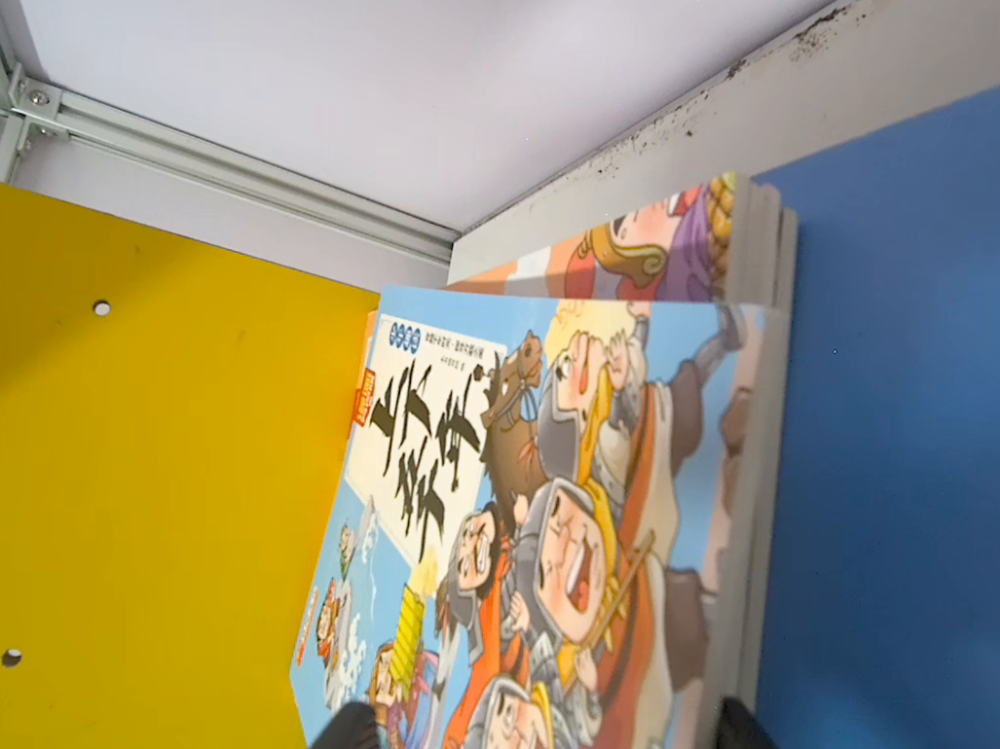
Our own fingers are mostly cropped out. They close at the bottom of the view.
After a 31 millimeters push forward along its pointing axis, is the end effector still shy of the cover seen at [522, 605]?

Yes

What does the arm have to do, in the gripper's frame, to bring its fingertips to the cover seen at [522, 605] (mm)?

Move 3 millimeters left, 21 millimeters down and 45 millimeters forward.

